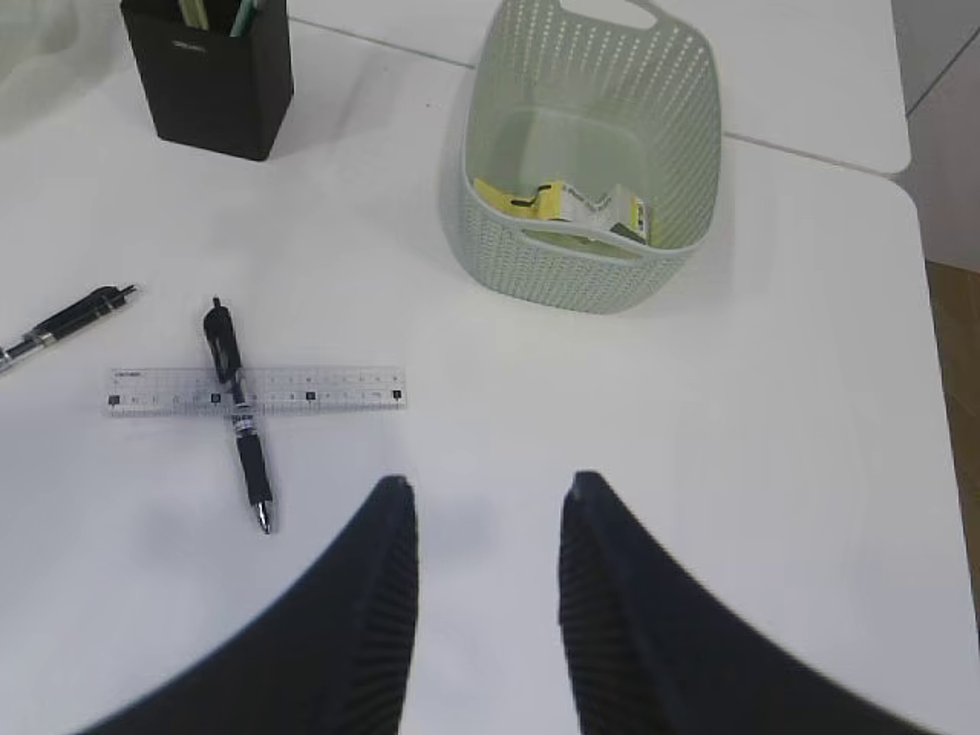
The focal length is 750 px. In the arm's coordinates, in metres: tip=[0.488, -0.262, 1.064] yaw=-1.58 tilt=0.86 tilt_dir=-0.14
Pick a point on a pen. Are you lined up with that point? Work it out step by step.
Pen: pixel (219, 329)
Spot straight below the gripper: (394, 621)
Error right in the picture ≈ -0.106 m
Error up in the picture ≈ 0.160 m
Picture right, in the arm's axes = (cos(yaw), sin(yaw)) = (cos(-1.58), sin(-1.58)) = (-0.009, -1.000)
Picture up, in the arm's axes = (-sin(yaw), cos(yaw)) = (1.000, -0.009)
Move = error right · picture right + error up · picture up = -0.106 · (-0.009, -1.000) + 0.160 · (1.000, -0.009) = (0.161, 0.105) m
Target = tip + move = (0.488, -0.262) + (0.161, 0.105) = (0.649, -0.157) m
Length of the move = √(0.161² + 0.105²) = 0.192 m
Lined up (within 0.02 m)? 0.192 ≥ 0.02, so no
